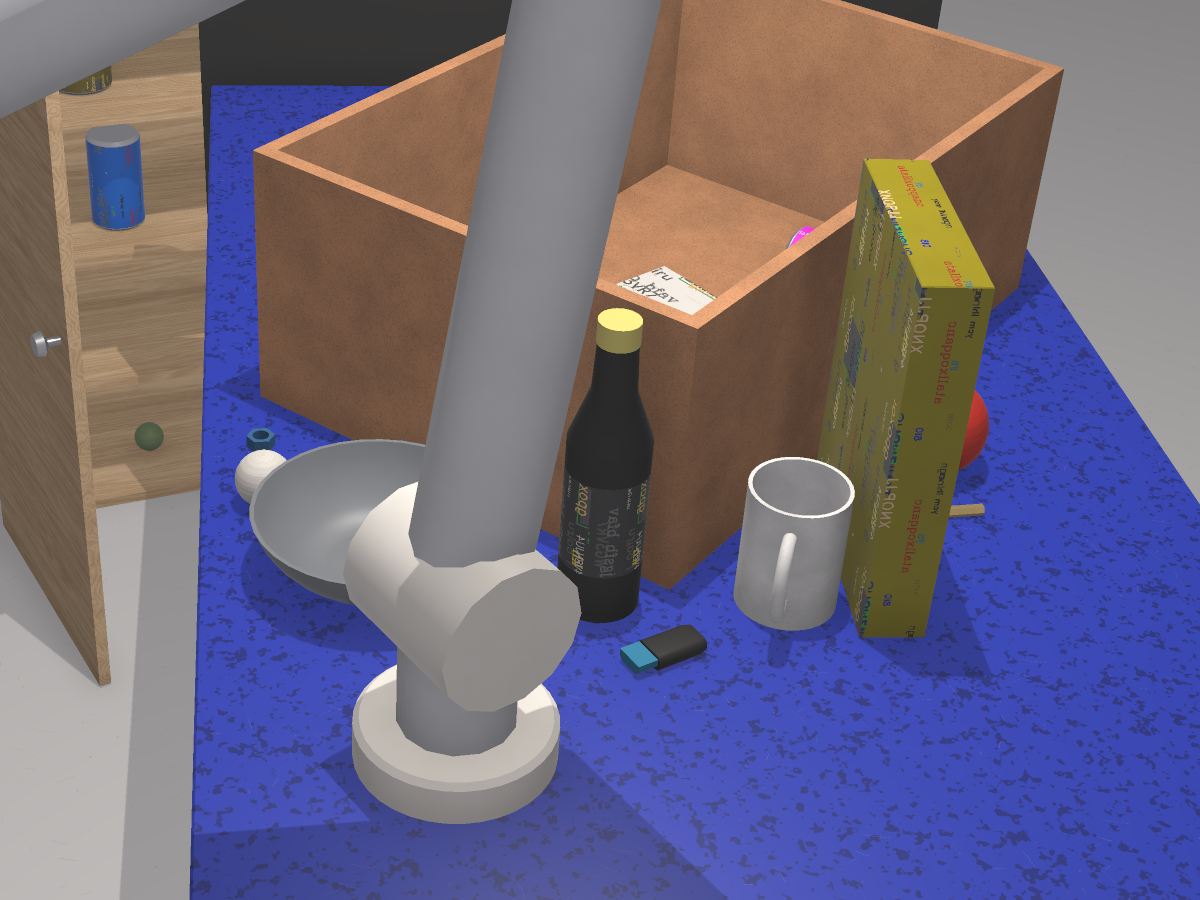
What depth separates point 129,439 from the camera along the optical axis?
109.81 inches

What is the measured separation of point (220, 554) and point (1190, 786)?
2.277 feet

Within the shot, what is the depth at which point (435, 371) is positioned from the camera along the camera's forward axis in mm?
1498

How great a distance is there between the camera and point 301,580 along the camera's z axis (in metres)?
1.370

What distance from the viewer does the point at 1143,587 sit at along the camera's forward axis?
1.496m

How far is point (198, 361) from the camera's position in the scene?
8.615ft

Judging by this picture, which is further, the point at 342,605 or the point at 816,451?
the point at 816,451

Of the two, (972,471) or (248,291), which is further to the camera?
(248,291)

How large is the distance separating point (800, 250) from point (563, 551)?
0.903 ft

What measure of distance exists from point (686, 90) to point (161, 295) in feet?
3.447

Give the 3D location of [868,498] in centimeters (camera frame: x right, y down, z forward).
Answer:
(18.8, 3.4, 139.7)

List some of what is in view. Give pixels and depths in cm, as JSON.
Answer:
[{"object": "nut", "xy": [260, 439], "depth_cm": 157.7}, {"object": "plug", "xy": [664, 649], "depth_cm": 137.7}]

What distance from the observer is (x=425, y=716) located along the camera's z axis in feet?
4.034

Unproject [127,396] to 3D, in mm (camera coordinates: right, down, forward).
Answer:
(-671, -76, 2839)

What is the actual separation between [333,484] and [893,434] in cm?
42.6

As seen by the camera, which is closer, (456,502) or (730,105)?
(456,502)

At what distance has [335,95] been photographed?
2.130 meters

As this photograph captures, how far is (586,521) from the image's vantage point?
1371 millimetres
